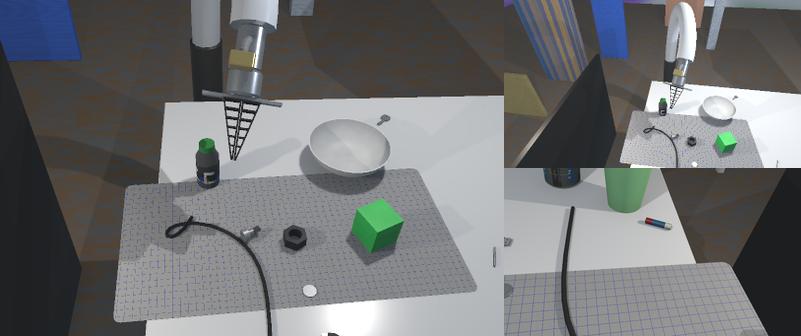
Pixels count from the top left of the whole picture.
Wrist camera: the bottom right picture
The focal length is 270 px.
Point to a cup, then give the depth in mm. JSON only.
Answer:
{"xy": [627, 175], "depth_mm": 411}

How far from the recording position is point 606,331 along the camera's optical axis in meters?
0.31

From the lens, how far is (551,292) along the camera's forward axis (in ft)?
1.10

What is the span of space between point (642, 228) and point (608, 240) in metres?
0.06

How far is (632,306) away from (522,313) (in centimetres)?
13.0

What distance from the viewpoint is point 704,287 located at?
1.249ft

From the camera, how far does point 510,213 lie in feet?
1.41

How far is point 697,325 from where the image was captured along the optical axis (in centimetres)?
33.6

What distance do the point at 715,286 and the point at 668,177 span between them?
64.99 inches

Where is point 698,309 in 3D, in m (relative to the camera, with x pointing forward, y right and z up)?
(0.352, 0.059, -0.075)

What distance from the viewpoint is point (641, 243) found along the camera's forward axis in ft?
1.39

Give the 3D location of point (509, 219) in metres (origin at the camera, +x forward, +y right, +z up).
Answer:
(0.418, -0.224, 0.050)

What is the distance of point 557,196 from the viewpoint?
1.574 feet

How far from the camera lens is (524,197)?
1.523 ft

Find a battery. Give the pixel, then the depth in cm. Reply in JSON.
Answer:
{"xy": [658, 223], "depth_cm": 45.3}
